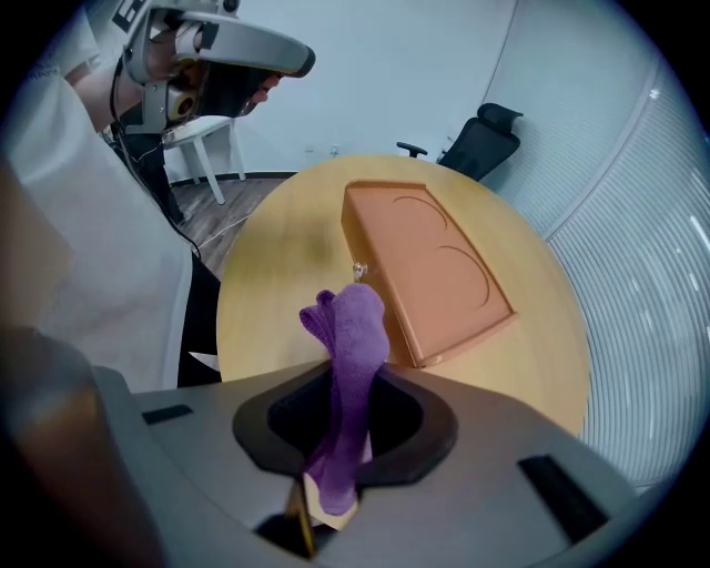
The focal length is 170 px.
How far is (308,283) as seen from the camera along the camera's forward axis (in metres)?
0.226

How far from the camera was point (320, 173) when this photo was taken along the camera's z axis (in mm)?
388

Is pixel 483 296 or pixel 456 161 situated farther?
pixel 456 161

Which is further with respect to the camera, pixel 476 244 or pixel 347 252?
pixel 476 244

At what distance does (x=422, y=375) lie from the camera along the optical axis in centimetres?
7.3

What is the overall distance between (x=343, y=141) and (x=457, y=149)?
1084mm

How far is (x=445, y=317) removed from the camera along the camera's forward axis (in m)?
0.147

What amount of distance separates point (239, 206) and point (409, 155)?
1.642 metres

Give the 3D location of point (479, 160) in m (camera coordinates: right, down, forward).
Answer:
(0.789, -0.749, 0.760)

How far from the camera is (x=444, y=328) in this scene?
0.464 feet

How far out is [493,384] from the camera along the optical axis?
18.0cm

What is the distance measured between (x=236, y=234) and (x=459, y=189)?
1560 millimetres

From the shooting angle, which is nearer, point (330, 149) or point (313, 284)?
point (313, 284)

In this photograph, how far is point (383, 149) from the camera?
1.448 metres

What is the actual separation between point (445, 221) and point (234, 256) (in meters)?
0.327

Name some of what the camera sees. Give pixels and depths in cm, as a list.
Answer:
- cloth [347, 377]: 7.9 cm
- box [427, 266]: 17.6 cm

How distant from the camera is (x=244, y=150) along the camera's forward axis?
141.1cm

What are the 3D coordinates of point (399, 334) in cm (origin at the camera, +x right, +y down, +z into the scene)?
(4.3, 4.9, 14.6)
